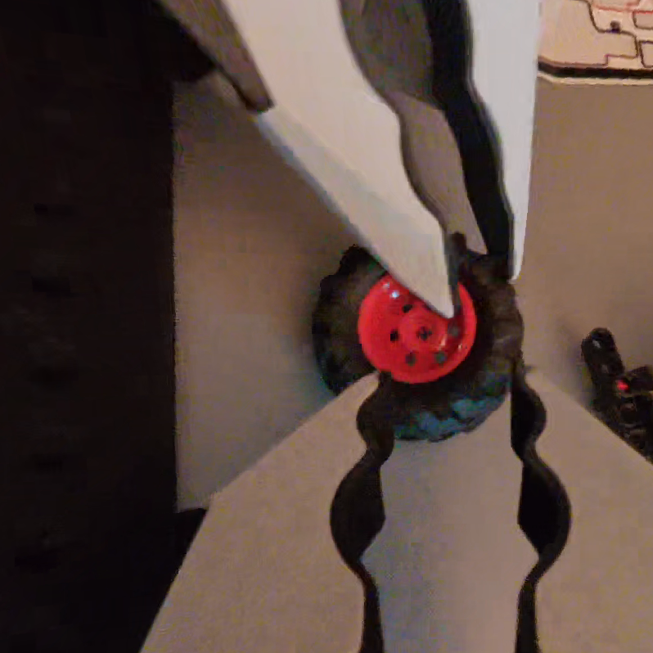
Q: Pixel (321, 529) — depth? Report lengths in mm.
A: 88 millimeters
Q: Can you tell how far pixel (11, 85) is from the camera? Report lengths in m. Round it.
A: 0.20 meters
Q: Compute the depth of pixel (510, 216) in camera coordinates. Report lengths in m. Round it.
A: 0.16 meters
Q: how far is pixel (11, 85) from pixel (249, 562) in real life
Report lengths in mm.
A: 160 millimeters
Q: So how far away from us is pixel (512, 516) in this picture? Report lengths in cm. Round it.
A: 18 centimeters
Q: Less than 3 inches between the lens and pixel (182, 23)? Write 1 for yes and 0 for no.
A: 0
